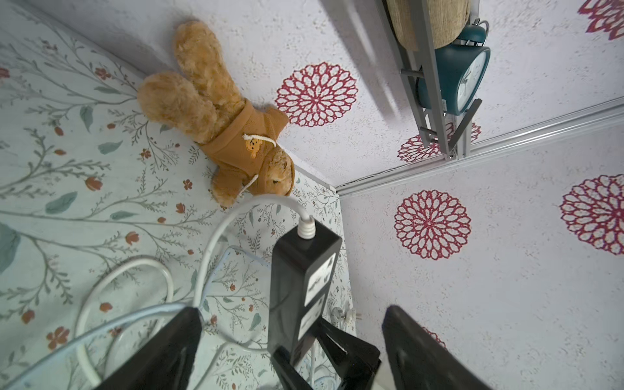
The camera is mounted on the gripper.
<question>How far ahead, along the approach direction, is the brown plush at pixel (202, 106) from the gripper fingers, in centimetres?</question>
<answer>25.5 cm.</answer>
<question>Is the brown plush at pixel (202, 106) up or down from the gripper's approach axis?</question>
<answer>Up.</answer>
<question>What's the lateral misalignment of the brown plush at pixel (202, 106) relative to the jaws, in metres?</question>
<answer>0.128 m left.</answer>
